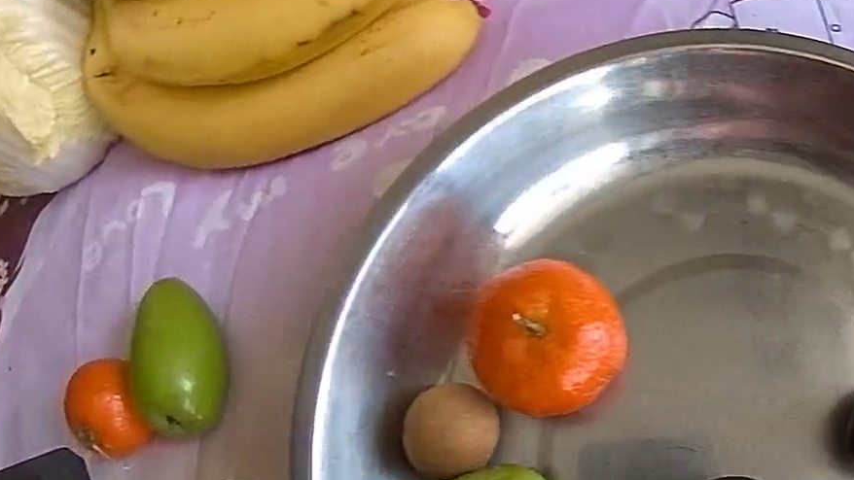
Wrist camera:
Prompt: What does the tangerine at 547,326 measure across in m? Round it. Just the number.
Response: 0.04

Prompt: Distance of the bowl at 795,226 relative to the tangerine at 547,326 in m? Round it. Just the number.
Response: 0.09

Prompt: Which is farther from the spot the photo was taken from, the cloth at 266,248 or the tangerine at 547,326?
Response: cloth

